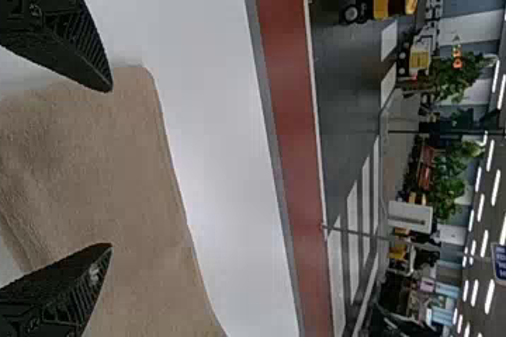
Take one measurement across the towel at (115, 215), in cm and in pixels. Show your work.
Real size ≈ 18.0 cm
Opposite edges: (8, 245), (180, 198)
Apparent size = √((180 − 8)² + (245 − 198)²) = 178 px
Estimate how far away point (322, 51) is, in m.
3.141
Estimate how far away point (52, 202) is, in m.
0.256
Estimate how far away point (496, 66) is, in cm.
937.0
